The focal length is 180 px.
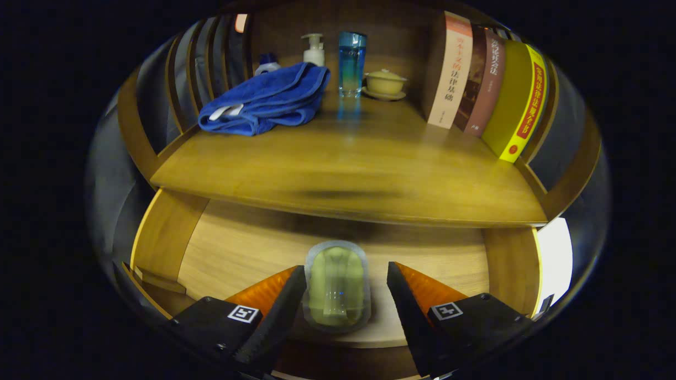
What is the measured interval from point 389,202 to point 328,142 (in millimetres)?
105

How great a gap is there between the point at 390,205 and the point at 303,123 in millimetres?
172

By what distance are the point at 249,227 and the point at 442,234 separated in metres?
0.287

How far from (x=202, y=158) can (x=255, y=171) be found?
0.339 ft

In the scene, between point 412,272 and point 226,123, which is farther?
point 226,123

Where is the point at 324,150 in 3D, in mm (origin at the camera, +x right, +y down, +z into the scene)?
(-14, -46, 179)

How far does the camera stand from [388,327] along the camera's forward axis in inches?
5.81

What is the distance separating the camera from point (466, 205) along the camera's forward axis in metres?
0.126

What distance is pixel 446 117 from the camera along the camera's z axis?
8.63 inches

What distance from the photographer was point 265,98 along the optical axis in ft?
0.616

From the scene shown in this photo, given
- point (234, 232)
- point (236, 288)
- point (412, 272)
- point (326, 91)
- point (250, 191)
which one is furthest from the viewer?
point (326, 91)

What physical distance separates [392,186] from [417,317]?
0.112 m

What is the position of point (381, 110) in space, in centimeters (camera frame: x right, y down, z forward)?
(7.1, -15.6, 27.4)

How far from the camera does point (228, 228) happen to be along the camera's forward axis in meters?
0.239

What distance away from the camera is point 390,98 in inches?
11.82

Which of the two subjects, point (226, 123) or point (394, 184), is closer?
point (394, 184)

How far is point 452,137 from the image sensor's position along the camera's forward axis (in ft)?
0.705

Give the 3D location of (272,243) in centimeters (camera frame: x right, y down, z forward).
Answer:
(-9.0, 8.2, 22.6)

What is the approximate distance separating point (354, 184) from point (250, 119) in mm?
156

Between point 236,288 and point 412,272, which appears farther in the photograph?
point 236,288

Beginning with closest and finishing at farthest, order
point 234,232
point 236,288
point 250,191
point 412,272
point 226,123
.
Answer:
point 412,272 → point 250,191 → point 236,288 → point 226,123 → point 234,232

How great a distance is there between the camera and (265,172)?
0.157 meters

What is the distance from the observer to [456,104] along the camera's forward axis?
0.639 ft
